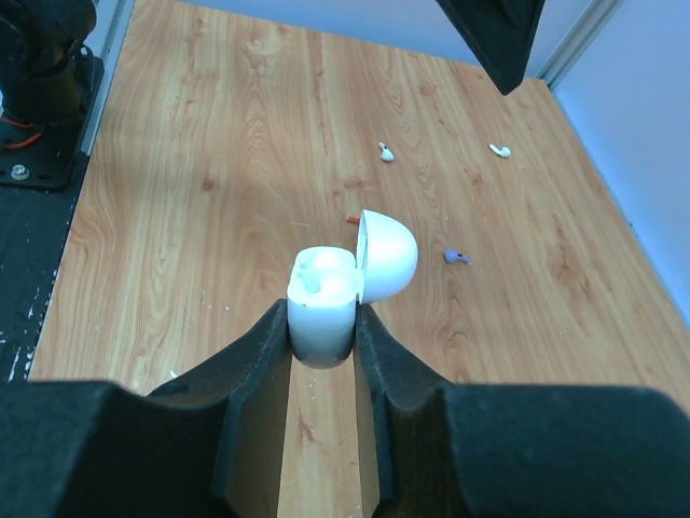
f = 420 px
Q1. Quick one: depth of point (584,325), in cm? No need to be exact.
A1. Approx. 48cm.

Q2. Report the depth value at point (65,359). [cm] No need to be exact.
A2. Approx. 31cm.

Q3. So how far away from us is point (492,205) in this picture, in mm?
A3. Approx. 552mm.

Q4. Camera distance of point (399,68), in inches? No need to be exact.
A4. Approx. 26in.

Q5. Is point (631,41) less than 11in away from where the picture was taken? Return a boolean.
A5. False

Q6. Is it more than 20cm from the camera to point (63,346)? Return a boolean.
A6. True

